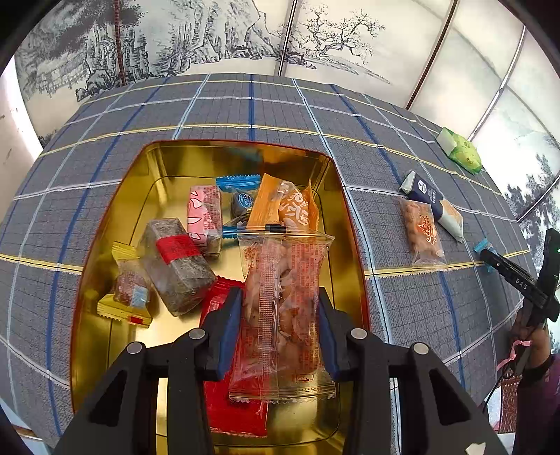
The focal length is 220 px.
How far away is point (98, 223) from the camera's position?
0.530ft

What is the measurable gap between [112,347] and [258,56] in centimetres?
71.4

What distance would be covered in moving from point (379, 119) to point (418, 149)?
11.2 cm

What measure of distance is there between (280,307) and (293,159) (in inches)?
5.41

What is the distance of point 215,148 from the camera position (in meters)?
0.18

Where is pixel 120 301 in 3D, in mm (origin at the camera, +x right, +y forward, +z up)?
(-107, 112, -42)

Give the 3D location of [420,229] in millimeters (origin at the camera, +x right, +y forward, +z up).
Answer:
(160, 205, 9)

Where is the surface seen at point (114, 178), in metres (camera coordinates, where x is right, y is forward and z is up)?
(-0.193, 0.193, 0.070)

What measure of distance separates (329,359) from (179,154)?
0.646 feet

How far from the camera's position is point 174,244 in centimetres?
12.7

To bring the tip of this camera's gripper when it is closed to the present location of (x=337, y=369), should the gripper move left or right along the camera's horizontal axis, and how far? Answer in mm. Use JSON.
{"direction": "right", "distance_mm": 20}

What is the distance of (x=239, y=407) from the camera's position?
10.3 cm

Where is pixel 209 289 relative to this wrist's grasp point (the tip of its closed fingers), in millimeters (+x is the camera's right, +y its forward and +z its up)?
(-44, 1, 2)

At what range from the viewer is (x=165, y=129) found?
25.1 centimetres

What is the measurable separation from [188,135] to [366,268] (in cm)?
26.7

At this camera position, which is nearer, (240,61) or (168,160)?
(168,160)

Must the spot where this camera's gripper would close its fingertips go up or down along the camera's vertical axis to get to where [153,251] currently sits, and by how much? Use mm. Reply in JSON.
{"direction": "up", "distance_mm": 26}

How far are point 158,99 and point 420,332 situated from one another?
0.54 meters

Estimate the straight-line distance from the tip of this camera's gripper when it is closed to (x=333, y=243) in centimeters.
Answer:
6.8

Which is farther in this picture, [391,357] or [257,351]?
[257,351]

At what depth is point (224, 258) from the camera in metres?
0.17

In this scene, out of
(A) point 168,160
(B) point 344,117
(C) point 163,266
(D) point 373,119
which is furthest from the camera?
(D) point 373,119

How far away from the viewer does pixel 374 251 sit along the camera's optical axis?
0.20 m

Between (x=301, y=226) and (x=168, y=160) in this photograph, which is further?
(x=168, y=160)

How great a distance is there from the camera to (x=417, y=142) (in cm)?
37.9

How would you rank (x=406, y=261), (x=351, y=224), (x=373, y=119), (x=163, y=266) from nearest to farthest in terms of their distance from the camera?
(x=163, y=266)
(x=351, y=224)
(x=406, y=261)
(x=373, y=119)

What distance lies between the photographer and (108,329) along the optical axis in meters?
0.12
